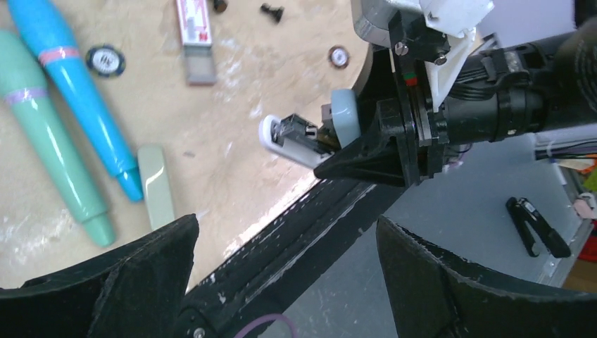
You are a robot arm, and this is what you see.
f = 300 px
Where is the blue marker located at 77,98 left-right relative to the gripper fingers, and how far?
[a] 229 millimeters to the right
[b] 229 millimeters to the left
b

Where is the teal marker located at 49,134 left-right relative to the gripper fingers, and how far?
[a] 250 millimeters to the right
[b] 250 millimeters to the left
b

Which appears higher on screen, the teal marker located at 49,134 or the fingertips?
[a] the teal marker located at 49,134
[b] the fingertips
a

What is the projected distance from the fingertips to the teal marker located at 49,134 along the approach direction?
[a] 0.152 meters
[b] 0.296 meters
a

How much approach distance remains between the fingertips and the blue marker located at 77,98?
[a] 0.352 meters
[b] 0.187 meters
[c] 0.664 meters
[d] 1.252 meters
b

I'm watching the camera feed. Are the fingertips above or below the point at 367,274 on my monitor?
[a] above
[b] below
a

